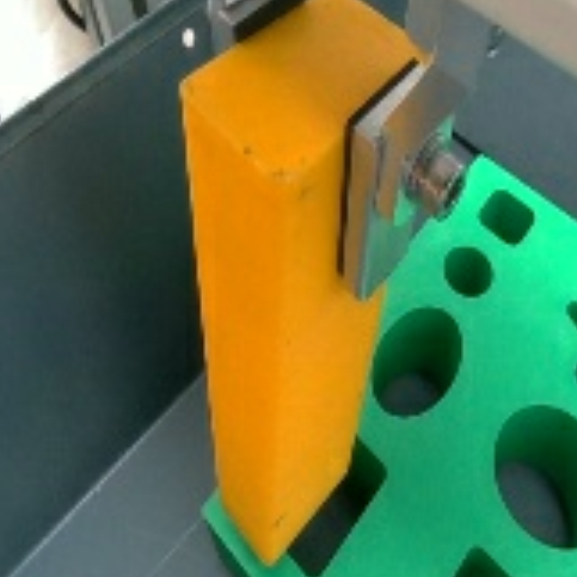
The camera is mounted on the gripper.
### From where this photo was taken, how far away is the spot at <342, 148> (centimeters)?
The spot at <342, 148> sits about 12 cm away.

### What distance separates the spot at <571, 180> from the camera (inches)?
That's 15 in.

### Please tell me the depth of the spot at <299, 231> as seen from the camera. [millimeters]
Around 120 mm.

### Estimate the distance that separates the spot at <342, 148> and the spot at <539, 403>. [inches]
My estimate is 8 in.

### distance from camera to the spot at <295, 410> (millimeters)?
Depth: 166 mm.

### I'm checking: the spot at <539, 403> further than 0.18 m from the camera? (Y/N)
Y.

